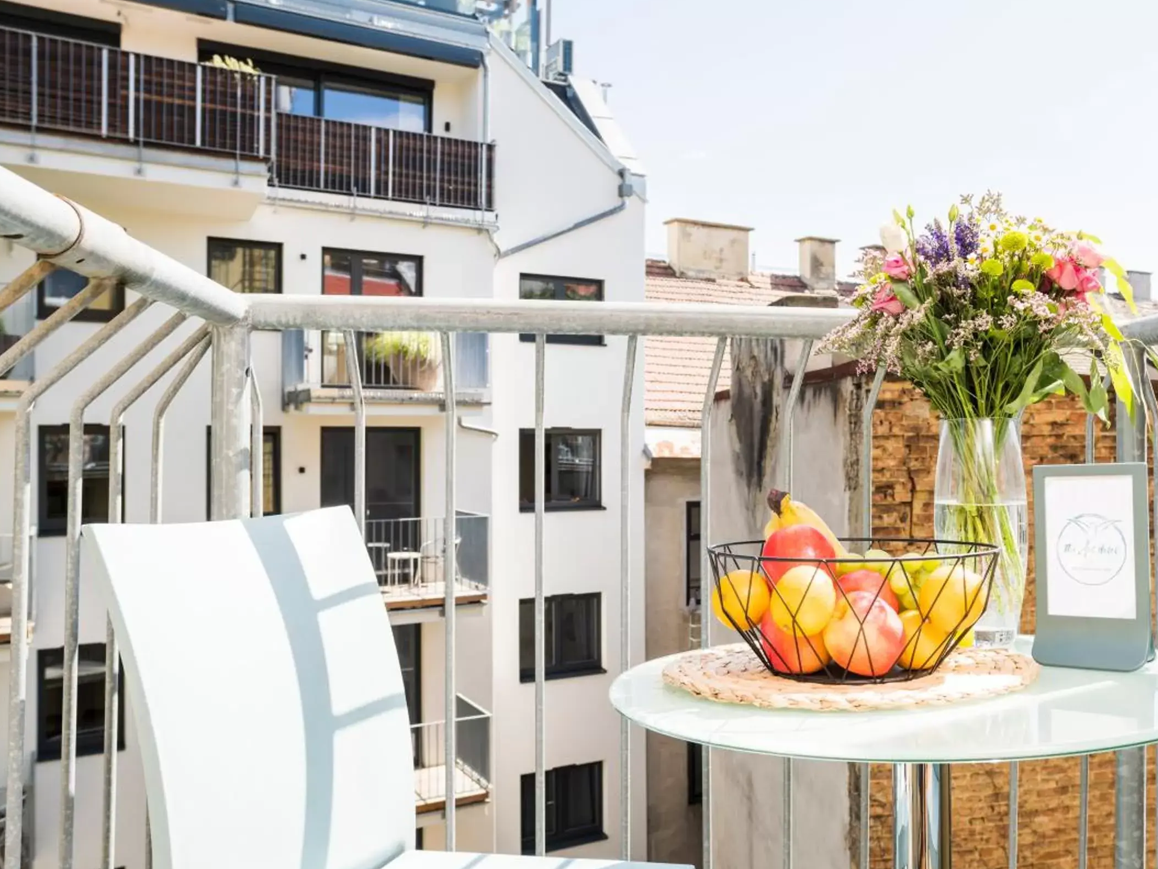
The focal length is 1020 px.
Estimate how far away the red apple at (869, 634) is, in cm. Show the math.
Opposite edges: (886, 602), (844, 670)
Physical size ≈ 7.8 cm
Apparent size = sqrt((886 - 844)^2 + (670 - 602)^2) = 80 px
Depth = focal length * physical size / apparent size = 1020 * 7.8 / 80 = 99.5 cm
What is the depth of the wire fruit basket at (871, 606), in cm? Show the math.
Opposite edges: (710, 582), (989, 604)
Physical size ≈ 27.8 cm
Apparent size = sqrt((989 - 710)^2 + (604 - 582)^2) = 280 px
Depth = focal length * physical size / apparent size = 1020 * 27.8 / 280 = 101.3 cm
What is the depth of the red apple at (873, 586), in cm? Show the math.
Opposite edges: (837, 582), (900, 603)
Physical size ≈ 6.6 cm
Apparent size = sqrt((900 - 837)^2 + (603 - 582)^2) = 66 px
Depth = focal length * physical size / apparent size = 1020 * 6.6 / 66 = 102.0 cm
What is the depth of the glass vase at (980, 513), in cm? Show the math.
Opposite edges: (979, 418), (983, 645)
Physical size ≈ 25.9 cm
Apparent size = sqrt((983 - 979)^2 + (645 - 418)^2) = 227 px
Depth = focal length * physical size / apparent size = 1020 * 25.9 / 227 = 116.4 cm
